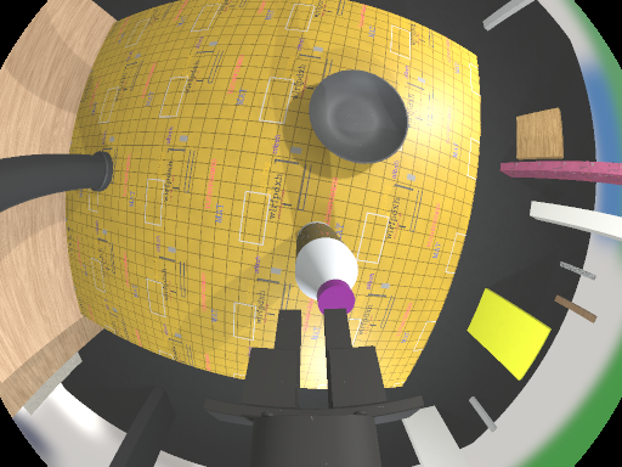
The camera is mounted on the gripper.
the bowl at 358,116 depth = 330 mm
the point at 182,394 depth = 1348 mm
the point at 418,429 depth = 1271 mm
